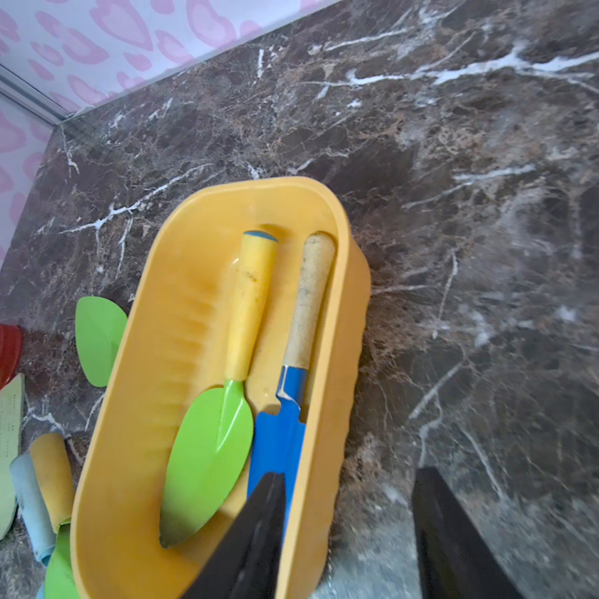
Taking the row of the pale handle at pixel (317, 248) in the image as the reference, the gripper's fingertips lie below it.
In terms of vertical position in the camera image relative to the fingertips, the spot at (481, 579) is further down.
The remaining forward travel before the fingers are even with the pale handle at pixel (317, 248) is 15.9 cm.
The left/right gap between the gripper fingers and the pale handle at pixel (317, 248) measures 1.8 cm to the left.
